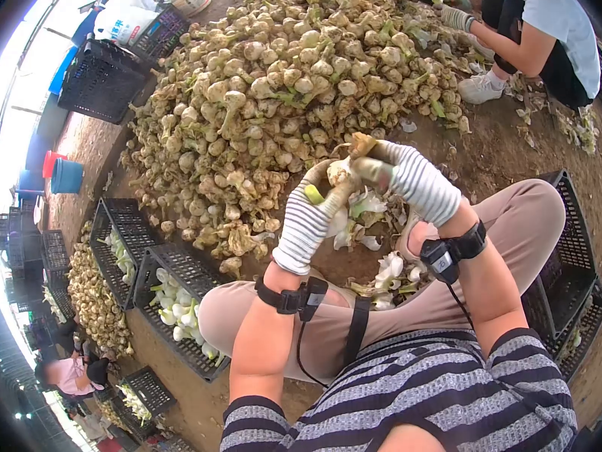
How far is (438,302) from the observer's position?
14.27 inches

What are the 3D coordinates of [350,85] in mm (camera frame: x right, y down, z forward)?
(118, -345, 479)

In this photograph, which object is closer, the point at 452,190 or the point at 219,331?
the point at 452,190

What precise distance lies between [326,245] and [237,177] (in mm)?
340

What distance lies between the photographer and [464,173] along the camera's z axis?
60.0 centimetres

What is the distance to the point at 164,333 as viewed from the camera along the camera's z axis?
67.2cm

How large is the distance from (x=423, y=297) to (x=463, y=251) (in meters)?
0.192

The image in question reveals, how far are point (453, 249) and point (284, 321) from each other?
9.94 inches

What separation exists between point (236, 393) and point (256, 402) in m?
0.047

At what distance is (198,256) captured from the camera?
826 millimetres

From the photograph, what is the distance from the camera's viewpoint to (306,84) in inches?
18.77

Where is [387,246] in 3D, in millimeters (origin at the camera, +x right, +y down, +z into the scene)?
(265, 63, 670)

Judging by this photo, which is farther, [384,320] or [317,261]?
[317,261]

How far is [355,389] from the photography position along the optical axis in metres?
0.223

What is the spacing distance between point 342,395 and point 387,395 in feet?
0.190

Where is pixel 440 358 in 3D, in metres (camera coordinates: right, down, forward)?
(0.163, 0.157, 0.202)

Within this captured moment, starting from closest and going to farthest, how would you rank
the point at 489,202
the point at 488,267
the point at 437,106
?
1. the point at 488,267
2. the point at 489,202
3. the point at 437,106

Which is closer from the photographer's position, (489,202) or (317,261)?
(489,202)

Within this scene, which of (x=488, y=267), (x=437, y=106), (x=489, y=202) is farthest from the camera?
(x=437, y=106)

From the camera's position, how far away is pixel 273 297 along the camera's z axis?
304 mm

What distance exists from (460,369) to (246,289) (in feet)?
1.147

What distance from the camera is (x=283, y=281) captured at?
302mm

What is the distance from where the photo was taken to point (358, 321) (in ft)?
1.316
